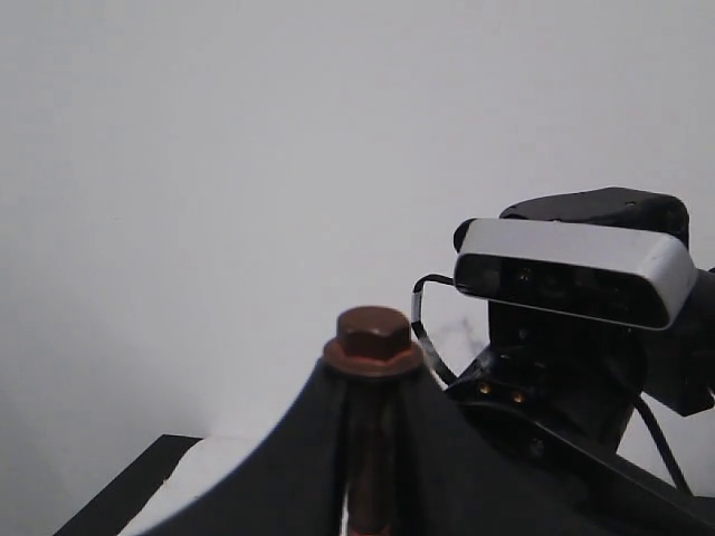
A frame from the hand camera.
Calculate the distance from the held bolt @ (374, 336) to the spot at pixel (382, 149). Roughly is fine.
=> around 48 cm
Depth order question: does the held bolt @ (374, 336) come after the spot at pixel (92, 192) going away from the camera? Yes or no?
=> no
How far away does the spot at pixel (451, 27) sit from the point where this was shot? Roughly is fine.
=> around 51 cm
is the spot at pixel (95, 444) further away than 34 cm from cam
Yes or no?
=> yes
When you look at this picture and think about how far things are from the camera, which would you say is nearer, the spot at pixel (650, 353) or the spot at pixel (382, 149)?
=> the spot at pixel (650, 353)
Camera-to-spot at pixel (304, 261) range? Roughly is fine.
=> around 64 cm
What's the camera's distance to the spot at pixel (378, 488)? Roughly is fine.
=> around 10 cm
